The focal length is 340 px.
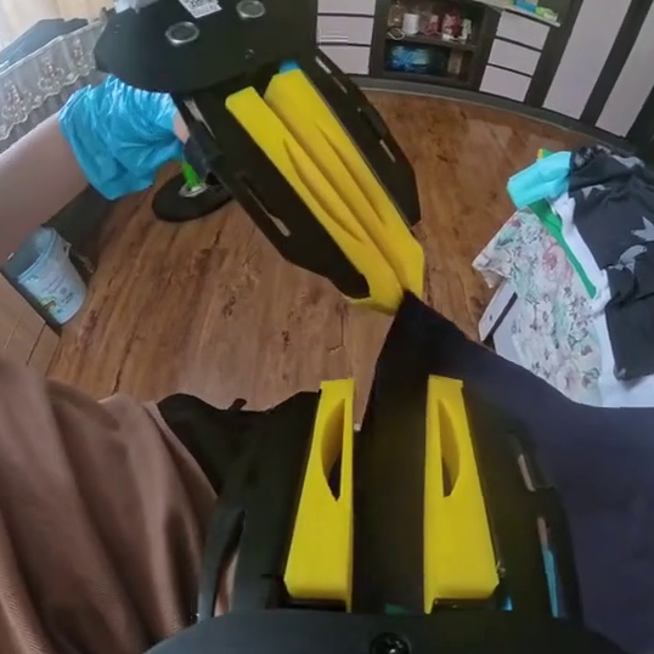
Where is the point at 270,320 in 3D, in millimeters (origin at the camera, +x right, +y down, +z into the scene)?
(-252, -33, 1518)

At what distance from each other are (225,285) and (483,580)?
67.77 inches

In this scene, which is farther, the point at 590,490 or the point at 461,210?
the point at 461,210

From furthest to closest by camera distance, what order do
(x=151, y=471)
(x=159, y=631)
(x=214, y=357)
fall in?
(x=214, y=357)
(x=151, y=471)
(x=159, y=631)

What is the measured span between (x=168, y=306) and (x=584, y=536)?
1.76 m

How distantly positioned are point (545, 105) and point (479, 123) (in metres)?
1.11

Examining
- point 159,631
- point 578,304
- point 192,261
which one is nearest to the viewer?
point 159,631

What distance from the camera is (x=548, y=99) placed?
2911mm

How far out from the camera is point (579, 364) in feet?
2.08

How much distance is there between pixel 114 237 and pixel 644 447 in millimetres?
2596

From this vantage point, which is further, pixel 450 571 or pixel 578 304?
pixel 578 304

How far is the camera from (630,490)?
0.894 ft

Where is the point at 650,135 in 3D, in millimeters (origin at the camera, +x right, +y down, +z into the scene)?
(3816, -2688, 2636)

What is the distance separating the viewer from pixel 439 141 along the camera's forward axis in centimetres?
255.8

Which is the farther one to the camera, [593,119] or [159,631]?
[593,119]

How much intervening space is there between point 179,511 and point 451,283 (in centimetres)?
162.9

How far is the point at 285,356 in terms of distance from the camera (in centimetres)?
140.8

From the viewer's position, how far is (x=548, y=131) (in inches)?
117.38

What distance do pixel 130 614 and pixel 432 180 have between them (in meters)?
2.50

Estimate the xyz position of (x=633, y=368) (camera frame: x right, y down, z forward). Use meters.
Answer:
(0.517, 0.051, 0.418)

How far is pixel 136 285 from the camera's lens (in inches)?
67.96

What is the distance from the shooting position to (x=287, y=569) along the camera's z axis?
5.7 cm

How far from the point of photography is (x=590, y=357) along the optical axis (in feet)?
1.94
